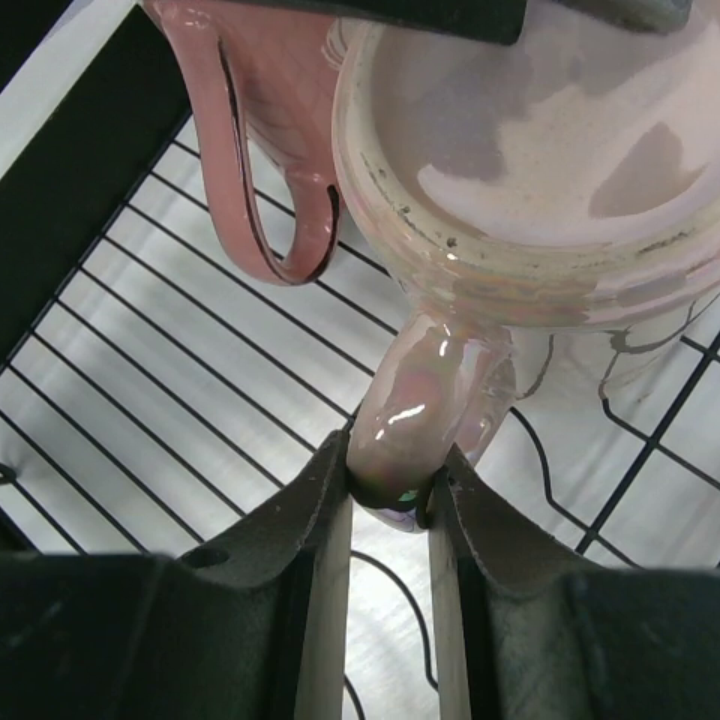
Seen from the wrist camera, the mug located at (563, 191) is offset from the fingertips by 1 inch right.
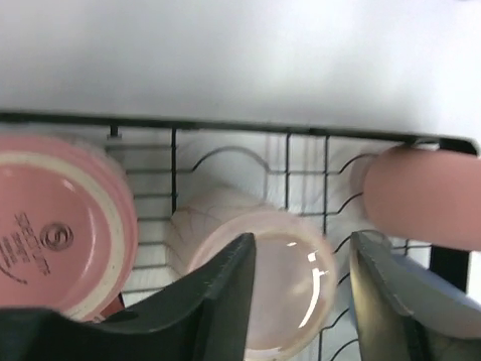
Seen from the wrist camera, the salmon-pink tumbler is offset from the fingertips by 4 inches right.
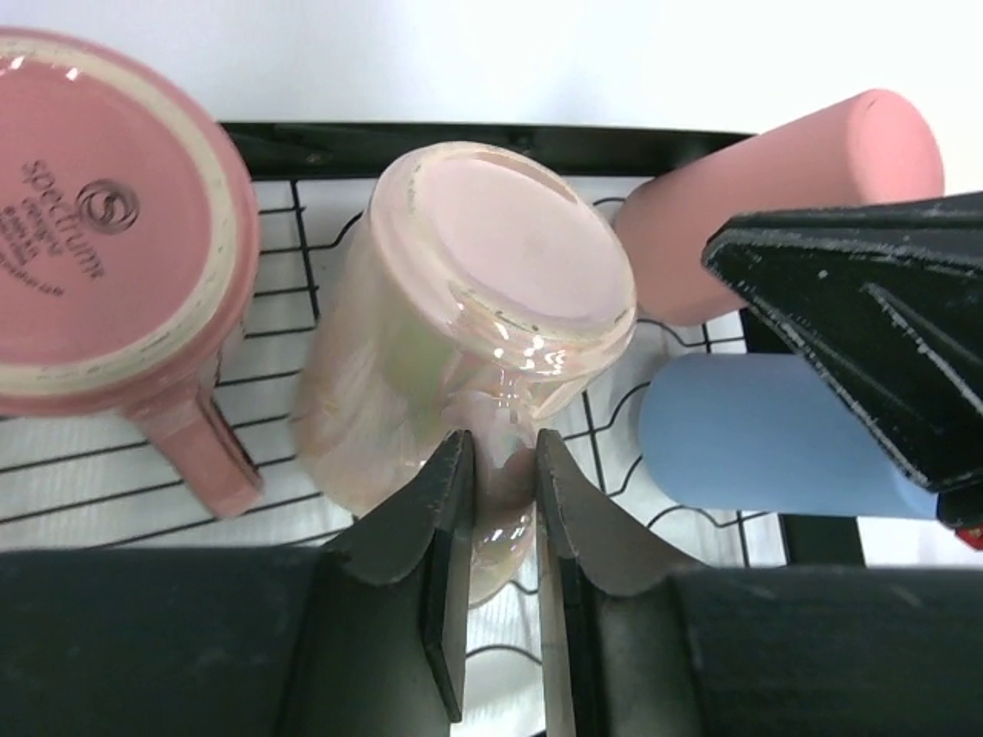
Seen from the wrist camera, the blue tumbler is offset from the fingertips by 4 inches right.
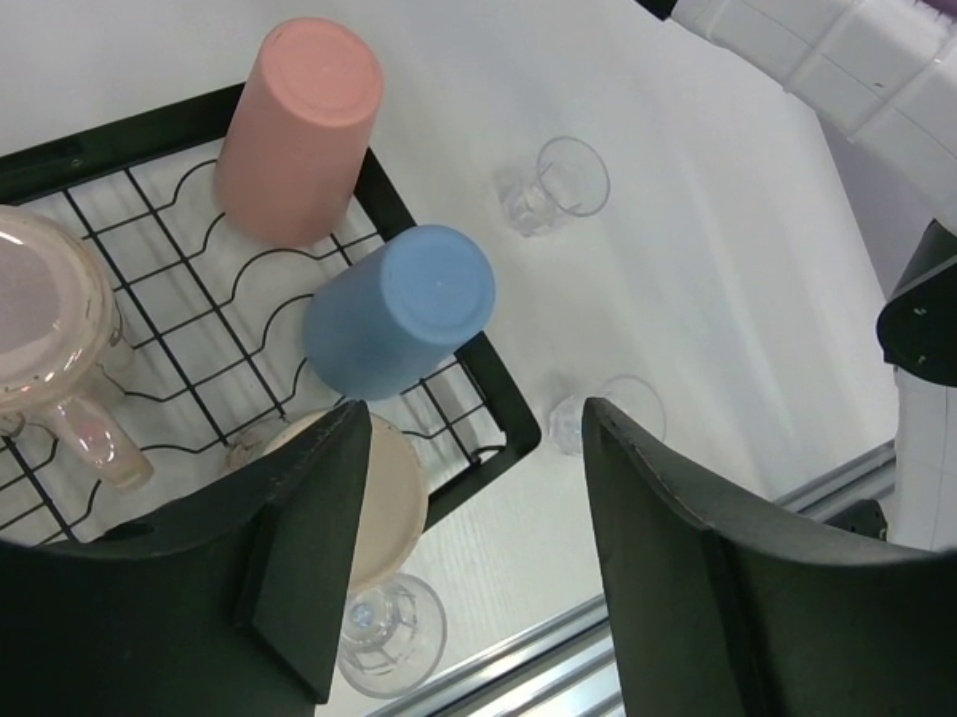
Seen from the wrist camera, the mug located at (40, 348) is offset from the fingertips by 7 inches left.
